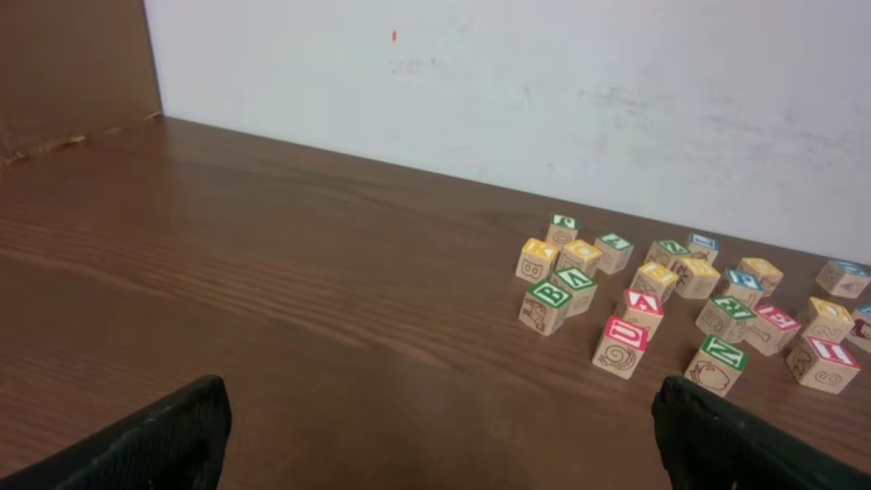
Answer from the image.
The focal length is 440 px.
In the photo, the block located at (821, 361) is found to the right of the gripper.
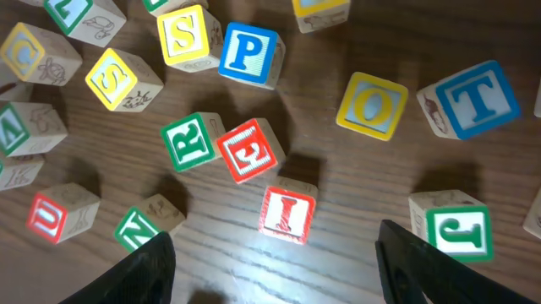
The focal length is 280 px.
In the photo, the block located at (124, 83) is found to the left of the gripper.
